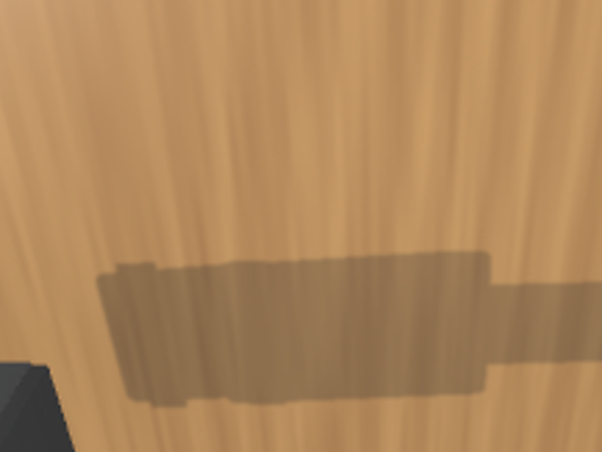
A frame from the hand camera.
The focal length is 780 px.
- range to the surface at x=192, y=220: 0.115m
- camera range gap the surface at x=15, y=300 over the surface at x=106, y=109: 0.021m
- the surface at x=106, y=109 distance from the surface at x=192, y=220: 0.020m
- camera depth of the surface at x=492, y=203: 0.108m
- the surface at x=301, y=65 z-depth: 0.099m
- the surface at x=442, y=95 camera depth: 0.099m
